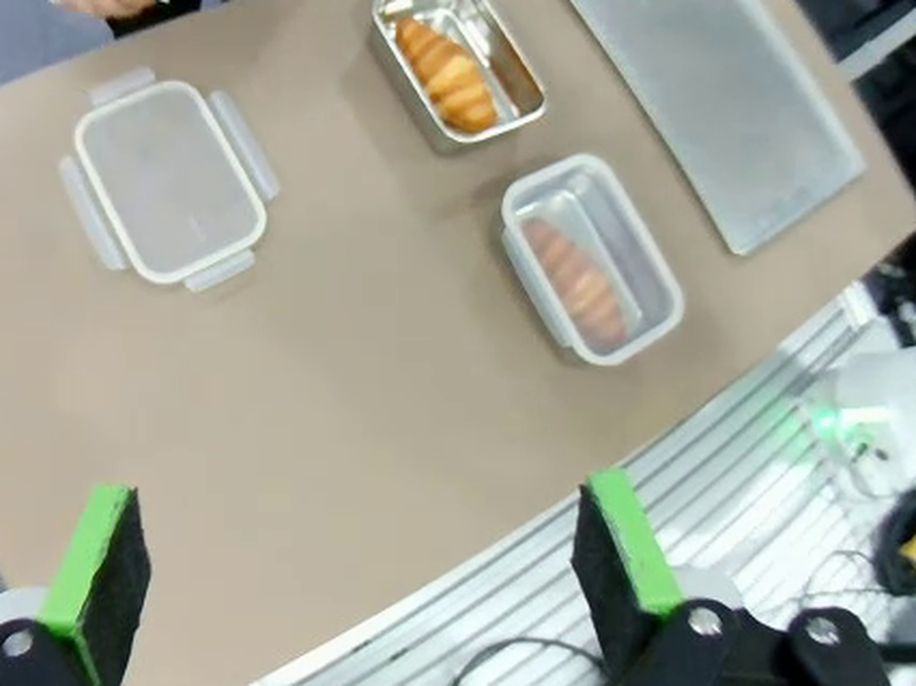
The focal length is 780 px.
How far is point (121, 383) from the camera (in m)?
0.646
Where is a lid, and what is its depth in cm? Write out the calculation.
Position in the image: (177, 196)
Edges: (103, 214), (231, 147)
Size in the image = sqrt((231 - 103)^2 + (214 - 147)^2) = 144 px
True size ≈ 13.5 cm
Depth = focal length * true size / size in the image = 780 * 13.5 / 144 = 73.1 cm
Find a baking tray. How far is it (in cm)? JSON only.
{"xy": [444, 1], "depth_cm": 80.7}
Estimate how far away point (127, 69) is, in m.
0.727
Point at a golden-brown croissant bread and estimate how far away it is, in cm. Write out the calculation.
Position in the image: (444, 67)
Edges: (416, 19), (482, 130)
Size in the image = sqrt((482 - 416)^2 + (130 - 19)^2) = 129 px
True size ≈ 13.4 cm
Depth = focal length * true size / size in the image = 780 * 13.4 / 129 = 81.0 cm
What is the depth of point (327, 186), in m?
0.736
